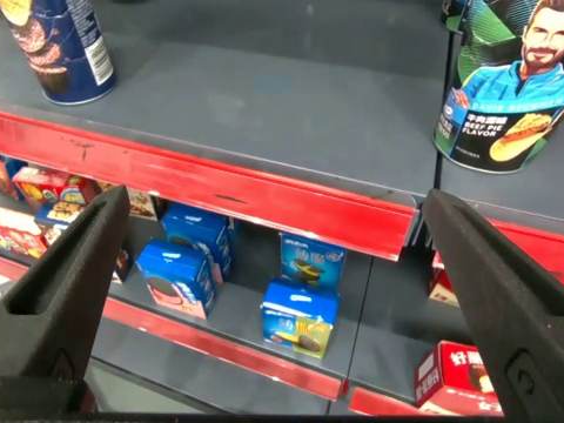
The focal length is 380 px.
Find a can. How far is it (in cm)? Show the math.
Location: (54, 25)
Endpoints: (27, 59), (98, 24)
Size in the image = √((98 − 27)² + (59 − 24)²) = 79 px
Physical size ≈ 6.2 cm
Distance from the camera = focal length × physical size / size in the image = 380 × 6.2 / 79 = 29.8 cm
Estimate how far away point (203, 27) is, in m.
0.407
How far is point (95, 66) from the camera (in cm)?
31.7
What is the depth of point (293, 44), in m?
0.374
